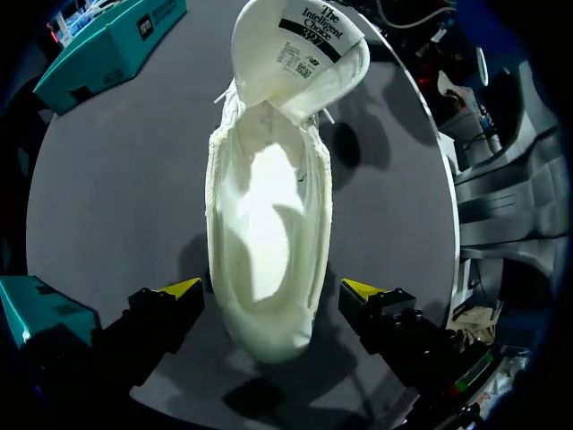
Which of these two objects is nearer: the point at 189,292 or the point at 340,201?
the point at 189,292

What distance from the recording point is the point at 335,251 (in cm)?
20.7

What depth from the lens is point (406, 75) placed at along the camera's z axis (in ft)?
1.010

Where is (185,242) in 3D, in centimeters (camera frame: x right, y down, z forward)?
(-10.2, 3.0, 18.5)

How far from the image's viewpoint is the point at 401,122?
0.261m

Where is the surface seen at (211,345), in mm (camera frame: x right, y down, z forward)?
(-79, 150, 170)

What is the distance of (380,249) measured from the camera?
21.6cm

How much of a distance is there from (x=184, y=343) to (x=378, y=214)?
0.950 ft

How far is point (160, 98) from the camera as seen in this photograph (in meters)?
0.203

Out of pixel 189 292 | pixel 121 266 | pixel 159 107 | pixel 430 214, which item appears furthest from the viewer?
pixel 430 214

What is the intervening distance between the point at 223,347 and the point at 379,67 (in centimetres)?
57.5

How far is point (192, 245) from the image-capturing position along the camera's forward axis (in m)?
0.185

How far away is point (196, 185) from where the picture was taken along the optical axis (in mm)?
195

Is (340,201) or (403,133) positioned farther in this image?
(403,133)

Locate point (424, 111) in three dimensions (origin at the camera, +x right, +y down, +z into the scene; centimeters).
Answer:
(32.8, -23.4, 28.9)

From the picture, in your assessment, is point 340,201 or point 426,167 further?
point 426,167

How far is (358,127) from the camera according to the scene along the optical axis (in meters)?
0.239

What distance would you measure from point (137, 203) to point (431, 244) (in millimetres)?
424

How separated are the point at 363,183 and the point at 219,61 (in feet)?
0.979

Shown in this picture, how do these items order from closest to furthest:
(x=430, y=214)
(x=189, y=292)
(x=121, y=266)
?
(x=189, y=292) < (x=121, y=266) < (x=430, y=214)

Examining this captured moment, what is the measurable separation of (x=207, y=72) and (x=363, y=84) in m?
0.271

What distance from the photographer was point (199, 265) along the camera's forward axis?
0.183 metres

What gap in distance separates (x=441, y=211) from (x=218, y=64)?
460 millimetres
